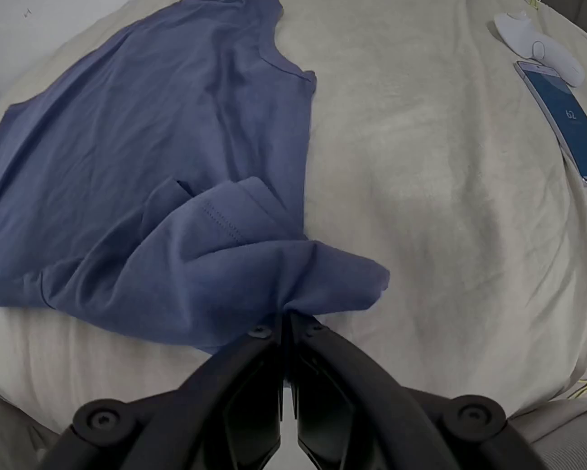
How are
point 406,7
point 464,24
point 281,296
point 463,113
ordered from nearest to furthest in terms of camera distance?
point 281,296 → point 463,113 → point 464,24 → point 406,7

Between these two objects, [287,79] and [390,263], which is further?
[287,79]

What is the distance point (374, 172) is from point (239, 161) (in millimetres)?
86

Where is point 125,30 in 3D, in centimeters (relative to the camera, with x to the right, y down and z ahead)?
(-28.9, -33.5, 27.5)

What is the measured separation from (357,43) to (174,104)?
0.181m

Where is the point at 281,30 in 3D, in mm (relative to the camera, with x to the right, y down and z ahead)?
(-13, -221, 220)

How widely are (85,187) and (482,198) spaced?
310 millimetres

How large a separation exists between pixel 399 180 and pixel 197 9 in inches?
13.82

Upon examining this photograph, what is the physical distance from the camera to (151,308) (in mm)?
118

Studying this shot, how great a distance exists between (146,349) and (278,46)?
11.04 inches

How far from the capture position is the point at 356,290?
12.1 cm

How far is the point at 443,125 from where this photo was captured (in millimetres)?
152

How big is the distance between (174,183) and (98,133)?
0.155 m

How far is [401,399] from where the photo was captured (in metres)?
0.054

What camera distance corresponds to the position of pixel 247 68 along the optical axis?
189mm

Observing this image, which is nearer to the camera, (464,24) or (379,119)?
(379,119)

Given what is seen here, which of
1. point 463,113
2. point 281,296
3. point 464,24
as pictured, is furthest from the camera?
point 464,24

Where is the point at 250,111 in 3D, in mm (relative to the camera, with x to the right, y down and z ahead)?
(-32, -91, 175)

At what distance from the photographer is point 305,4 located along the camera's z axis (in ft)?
0.779

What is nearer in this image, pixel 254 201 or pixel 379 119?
pixel 254 201

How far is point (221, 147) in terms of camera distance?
0.162 metres

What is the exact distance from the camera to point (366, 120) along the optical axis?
163mm

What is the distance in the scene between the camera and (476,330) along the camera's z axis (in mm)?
110
